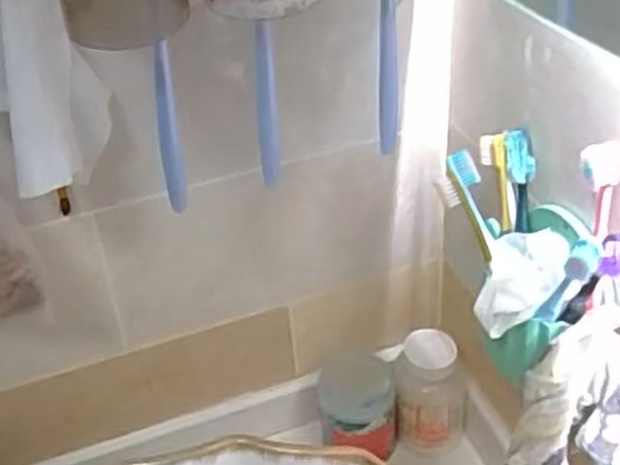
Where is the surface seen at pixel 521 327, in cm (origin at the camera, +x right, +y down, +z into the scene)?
(13.9, 6.0, 52.4)

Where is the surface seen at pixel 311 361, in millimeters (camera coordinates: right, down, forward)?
(-1, 123, 763)

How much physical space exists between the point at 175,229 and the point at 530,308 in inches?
10.94

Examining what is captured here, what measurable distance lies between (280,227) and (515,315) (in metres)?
0.215

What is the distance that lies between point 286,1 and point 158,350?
38.6 cm

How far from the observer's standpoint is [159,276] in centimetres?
64.0

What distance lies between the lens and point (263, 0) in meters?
0.395

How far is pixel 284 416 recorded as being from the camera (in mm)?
768

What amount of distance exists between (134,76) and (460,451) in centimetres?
47.3

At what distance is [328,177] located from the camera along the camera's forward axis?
62.0cm

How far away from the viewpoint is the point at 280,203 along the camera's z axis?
0.625 metres

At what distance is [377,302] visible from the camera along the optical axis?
74.9cm

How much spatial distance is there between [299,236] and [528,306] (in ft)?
0.705

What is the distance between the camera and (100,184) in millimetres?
559

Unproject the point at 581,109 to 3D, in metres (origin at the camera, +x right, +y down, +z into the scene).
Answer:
(0.164, -0.076, 0.464)

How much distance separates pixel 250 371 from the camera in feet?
2.432

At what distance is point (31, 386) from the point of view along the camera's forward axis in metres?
0.653

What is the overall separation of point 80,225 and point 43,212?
0.031 metres
